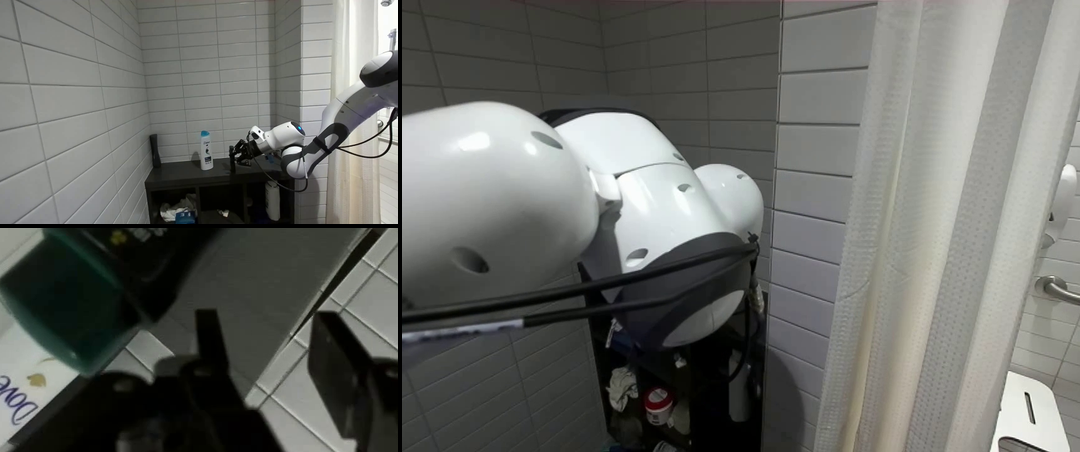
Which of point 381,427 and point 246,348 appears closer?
point 381,427

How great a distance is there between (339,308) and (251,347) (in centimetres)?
30.1

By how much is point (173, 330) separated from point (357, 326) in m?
0.262

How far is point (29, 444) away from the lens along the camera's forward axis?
9.9 centimetres

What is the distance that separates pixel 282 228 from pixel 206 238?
139 millimetres

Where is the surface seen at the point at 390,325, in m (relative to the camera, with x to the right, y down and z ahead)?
(0.249, -0.020, 0.707)

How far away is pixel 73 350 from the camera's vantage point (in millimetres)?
143

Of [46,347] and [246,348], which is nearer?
[46,347]

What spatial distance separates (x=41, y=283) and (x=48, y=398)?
6.83 inches

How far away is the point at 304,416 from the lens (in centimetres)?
64.8

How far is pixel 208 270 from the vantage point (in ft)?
1.288

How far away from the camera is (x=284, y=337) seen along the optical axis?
1.260 ft

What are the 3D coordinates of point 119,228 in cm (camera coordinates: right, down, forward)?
(-2.3, -3.2, 14.8)

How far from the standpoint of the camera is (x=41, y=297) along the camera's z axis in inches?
5.65

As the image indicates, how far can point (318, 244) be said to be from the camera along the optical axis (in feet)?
0.889

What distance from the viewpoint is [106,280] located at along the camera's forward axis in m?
0.145

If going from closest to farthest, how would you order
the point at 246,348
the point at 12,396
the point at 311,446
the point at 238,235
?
the point at 12,396 < the point at 238,235 < the point at 246,348 < the point at 311,446

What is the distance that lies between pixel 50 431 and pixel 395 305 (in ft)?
2.239

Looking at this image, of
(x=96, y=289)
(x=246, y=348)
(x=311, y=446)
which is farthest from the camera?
(x=311, y=446)

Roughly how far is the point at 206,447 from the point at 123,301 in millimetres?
60

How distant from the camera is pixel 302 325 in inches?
26.91

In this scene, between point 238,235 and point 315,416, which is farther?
point 315,416

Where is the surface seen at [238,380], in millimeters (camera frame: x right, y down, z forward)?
(39, 40, 544)
